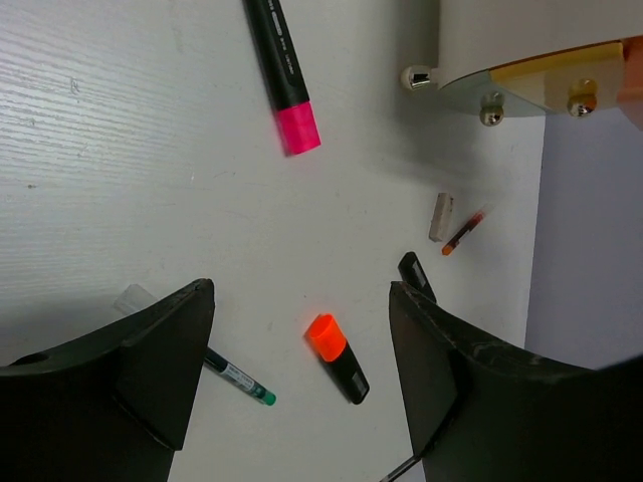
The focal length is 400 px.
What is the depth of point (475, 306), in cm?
56.8
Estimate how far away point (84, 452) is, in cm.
6.9
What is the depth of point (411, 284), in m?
0.421
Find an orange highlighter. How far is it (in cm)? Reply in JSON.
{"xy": [325, 335], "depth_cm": 31.5}
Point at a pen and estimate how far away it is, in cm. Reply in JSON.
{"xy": [483, 213], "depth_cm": 55.5}
